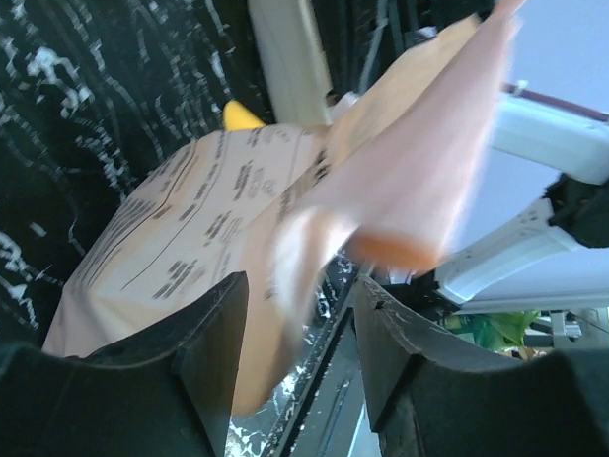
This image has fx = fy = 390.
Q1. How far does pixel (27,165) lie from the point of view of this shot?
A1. 24.1 cm

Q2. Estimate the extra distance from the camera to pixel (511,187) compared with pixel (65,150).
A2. 52.1 cm

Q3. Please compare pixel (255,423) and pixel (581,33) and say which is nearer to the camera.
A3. pixel (255,423)

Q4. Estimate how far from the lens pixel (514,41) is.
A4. 67.6 cm

